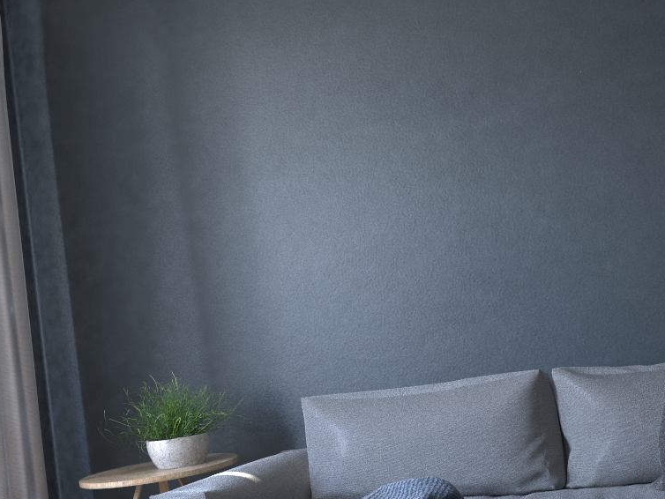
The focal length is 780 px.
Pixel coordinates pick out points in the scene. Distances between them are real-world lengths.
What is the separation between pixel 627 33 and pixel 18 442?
275 cm

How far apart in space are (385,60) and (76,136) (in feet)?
4.95

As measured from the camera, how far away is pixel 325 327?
122 inches

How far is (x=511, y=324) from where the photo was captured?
285 cm

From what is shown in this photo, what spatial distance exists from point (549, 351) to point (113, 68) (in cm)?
227

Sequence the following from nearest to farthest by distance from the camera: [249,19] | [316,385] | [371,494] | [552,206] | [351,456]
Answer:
1. [371,494]
2. [351,456]
3. [552,206]
4. [316,385]
5. [249,19]

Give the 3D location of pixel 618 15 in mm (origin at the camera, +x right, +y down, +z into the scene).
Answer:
(993, -812, 2813)

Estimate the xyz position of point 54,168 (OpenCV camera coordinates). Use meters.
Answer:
(-1.31, -0.38, 3.66)

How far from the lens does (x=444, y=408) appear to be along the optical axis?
2.56m

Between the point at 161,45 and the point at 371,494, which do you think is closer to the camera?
the point at 371,494

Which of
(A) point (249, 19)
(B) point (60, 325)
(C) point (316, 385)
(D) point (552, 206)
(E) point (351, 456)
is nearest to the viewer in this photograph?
(E) point (351, 456)

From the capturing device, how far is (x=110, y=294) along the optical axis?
11.5 feet

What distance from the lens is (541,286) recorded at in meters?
2.83

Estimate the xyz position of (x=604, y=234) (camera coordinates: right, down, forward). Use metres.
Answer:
(0.94, -0.05, 2.77)

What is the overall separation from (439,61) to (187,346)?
1556mm

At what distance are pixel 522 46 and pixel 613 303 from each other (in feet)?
3.23

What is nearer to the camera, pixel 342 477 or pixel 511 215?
pixel 342 477

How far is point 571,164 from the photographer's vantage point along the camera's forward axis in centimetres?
283

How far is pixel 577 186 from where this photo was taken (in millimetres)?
2814

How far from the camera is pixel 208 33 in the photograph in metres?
3.41

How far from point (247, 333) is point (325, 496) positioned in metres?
0.83

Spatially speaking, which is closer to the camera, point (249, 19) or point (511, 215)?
point (511, 215)

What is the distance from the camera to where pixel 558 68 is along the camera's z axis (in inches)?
113
